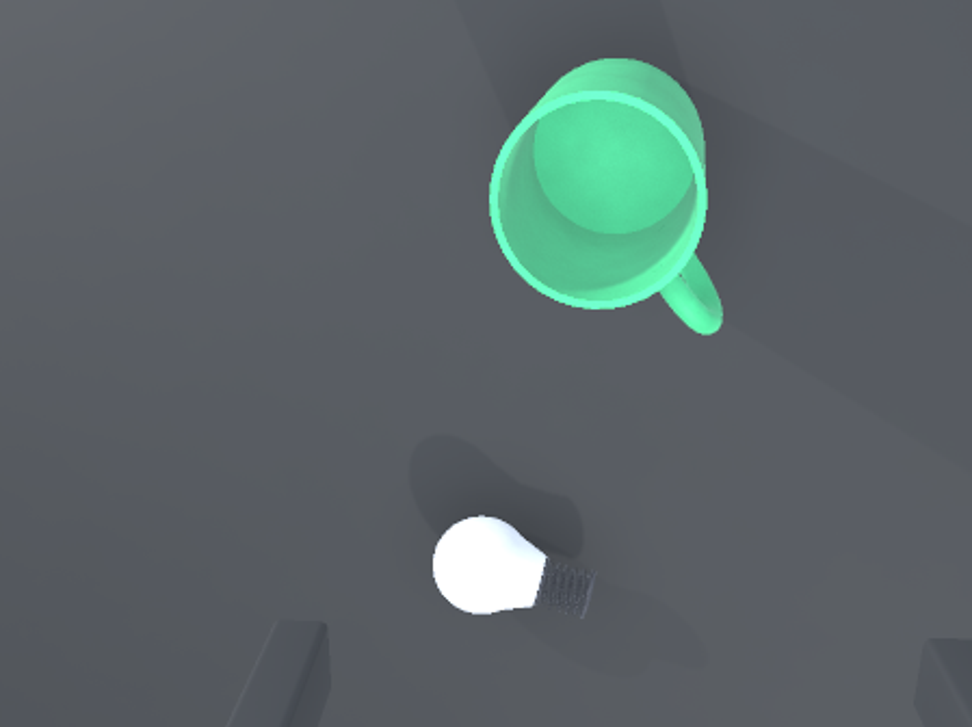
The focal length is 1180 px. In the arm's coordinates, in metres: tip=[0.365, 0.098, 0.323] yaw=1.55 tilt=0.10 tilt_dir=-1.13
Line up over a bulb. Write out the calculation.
Bulb: pixel (503, 572)
Where the gripper would land: (670, 172)
Gap right in the image: about -0.067 m
Gap up in the image: about -0.185 m
Image right, in the arm's axes = (cos(yaw), sin(yaw)) = (cos(1.55), sin(1.55)) = (0.021, 1.000)
Image up, in the arm's axes = (-sin(yaw), cos(yaw)) = (-1.000, 0.021)
Move = gap right * image right + gap up * image up = -0.067 * (0.021, 1.000) + (-0.185) * (-1.000, 0.021) = (0.184, -0.071) m
Target = tip + move = (0.365, 0.098) + (0.184, -0.071) = (0.549, 0.027) m
Length of the move = sqrt(0.184^2 + (-0.071)^2) = 0.197 m
Lined up before moving (within 0.02 m)? 0.197 >= 0.02, so no
